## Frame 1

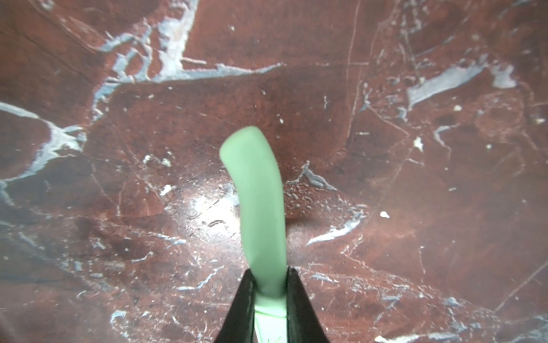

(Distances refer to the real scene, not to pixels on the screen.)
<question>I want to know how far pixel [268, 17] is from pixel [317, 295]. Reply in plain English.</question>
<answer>Estimated: 15.2 cm.</answer>
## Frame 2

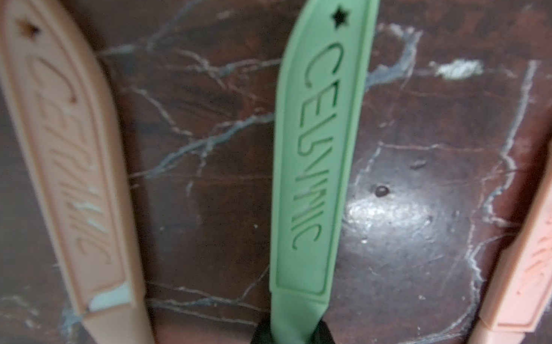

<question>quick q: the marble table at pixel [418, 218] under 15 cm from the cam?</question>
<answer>Yes.</answer>
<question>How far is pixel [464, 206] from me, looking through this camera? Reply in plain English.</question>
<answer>7.4 cm.</answer>
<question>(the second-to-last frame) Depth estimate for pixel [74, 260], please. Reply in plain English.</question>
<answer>It's about 12.1 cm away.</answer>
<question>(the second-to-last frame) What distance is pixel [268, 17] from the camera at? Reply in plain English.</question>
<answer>About 8.2 cm.</answer>
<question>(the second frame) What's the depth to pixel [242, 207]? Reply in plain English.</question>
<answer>Pixel [242, 207] sits about 7.4 cm away.</answer>
